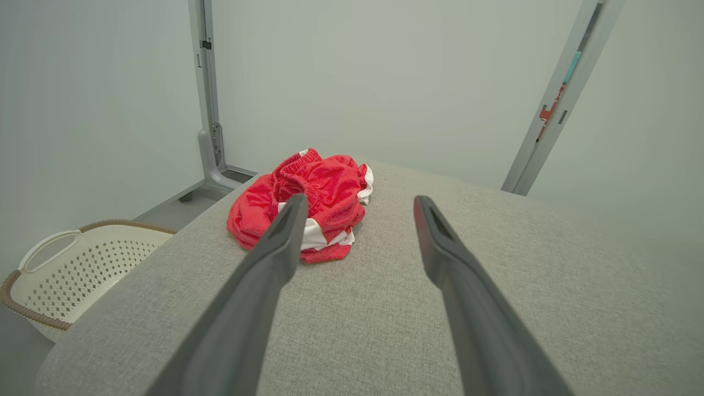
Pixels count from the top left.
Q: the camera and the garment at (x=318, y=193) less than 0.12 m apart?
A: No.
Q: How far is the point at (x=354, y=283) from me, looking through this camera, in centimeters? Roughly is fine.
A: 26 cm or so.
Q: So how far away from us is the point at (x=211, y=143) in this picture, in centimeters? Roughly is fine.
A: About 87 cm from the camera.
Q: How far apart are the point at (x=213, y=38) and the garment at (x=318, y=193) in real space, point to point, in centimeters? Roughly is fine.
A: approx 83 cm
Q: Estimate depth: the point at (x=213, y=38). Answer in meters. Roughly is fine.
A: It's about 0.83 m away.
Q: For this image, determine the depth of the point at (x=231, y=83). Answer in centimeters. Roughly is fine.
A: 88 cm or so.
